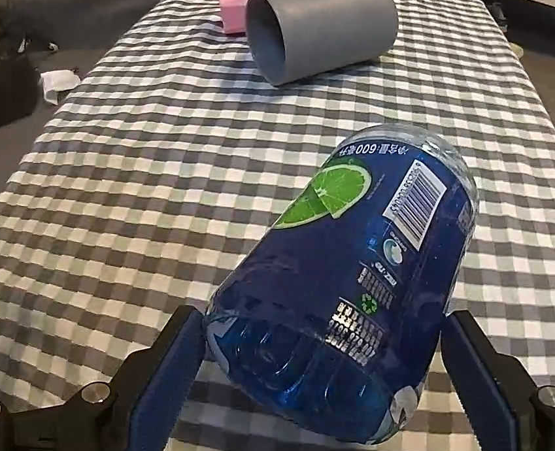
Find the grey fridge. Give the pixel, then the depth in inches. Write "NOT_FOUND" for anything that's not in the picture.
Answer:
NOT_FOUND
Is the distance from the camera to the spot at (236, 314) greater than the distance to the grey cup? (yes/no)
Write "NOT_FOUND" for anything that's not in the picture.
Answer:
No
Where in the image do you see the checked table, and how far from the camera (in inches)? Write "NOT_FOUND" for anything that's not in the picture.
Answer:
(168, 161), 9.5 inches
Which object, the spot at (492, 278) or the spot at (396, 401), has more distance to the camera?
Answer:
spot at (492, 278)
